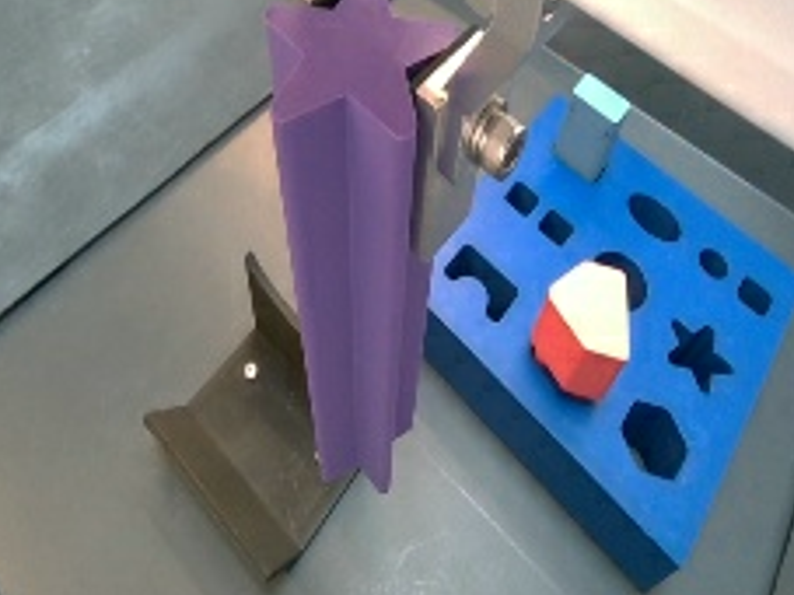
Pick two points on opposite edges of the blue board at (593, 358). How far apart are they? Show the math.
Actual size ≈ 23.0 cm
Opposite edges: (519, 457), (706, 208)
Size in pixels = √((706 − 519)² + (457 − 208)²) = 311 px
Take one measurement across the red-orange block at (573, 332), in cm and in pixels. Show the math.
Actual size ≈ 5.7 cm
Opposite edges: (533, 332), (627, 332)
Size in pixels = 627 − 533 = 94 px
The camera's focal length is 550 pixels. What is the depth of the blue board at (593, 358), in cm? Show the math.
Distance from the camera = focal length × actual size / size in pixels = 550 × 23.0 / 311 = 40.7 cm
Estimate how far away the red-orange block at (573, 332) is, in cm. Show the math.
Distance from the camera = focal length × actual size / size in pixels = 550 × 5.7 / 94 = 33.4 cm
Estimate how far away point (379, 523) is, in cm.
37.6
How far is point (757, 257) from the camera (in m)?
0.431
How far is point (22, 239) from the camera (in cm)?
43.9
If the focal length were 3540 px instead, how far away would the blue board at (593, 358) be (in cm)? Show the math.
Distance from the camera = focal length × actual size / size in pixels = 3540 × 23.0 / 311 = 261.8 cm
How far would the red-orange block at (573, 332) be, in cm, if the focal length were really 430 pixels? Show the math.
Distance from the camera = focal length × actual size / size in pixels = 430 × 5.7 / 94 = 26.1 cm
